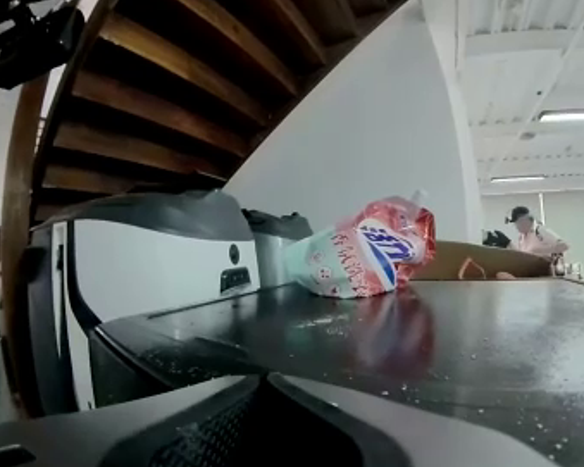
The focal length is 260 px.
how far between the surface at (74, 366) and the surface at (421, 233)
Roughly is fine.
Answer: Around 83 cm
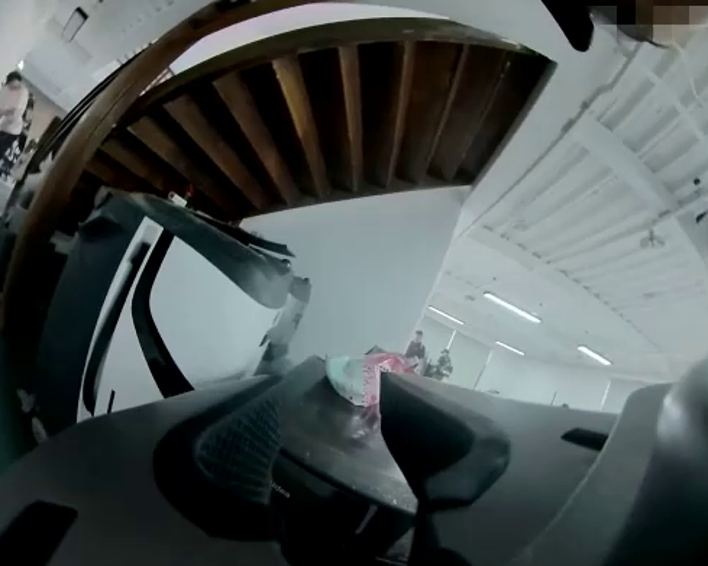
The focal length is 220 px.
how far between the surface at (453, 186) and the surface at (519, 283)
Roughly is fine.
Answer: Around 229 cm
